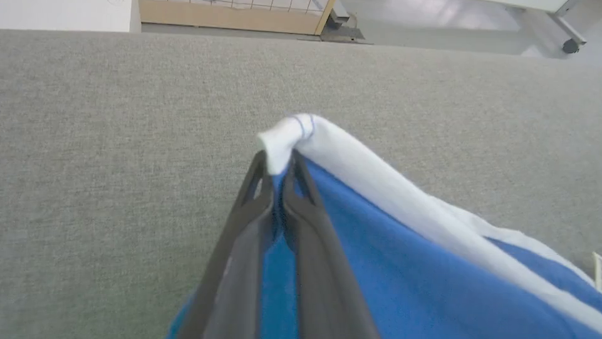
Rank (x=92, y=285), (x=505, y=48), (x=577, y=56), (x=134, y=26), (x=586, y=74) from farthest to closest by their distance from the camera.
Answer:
(x=577, y=56) > (x=505, y=48) > (x=134, y=26) > (x=586, y=74) > (x=92, y=285)

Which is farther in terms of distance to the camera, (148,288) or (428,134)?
(428,134)

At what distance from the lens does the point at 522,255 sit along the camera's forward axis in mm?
181

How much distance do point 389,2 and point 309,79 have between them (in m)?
0.989

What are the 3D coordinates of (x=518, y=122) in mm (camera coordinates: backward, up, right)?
(-277, 41, 186)

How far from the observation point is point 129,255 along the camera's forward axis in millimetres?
127

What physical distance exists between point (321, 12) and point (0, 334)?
82.1 centimetres

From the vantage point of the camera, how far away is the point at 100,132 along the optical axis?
0.488 feet

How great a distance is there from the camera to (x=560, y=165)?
10.33 inches

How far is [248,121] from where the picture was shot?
18.3 cm

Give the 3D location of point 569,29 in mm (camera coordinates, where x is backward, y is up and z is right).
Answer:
(-1254, 565, 1083)

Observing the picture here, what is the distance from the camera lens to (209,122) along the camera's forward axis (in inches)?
6.83

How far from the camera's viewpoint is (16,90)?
14.5 centimetres

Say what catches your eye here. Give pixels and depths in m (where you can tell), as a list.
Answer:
- bench [24,173]: 0.127 m
- garment [399,298]

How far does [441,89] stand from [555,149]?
0.107m

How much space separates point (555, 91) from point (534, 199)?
0.185 m

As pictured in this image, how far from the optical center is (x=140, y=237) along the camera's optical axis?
13.1 cm

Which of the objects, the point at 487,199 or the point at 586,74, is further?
the point at 586,74
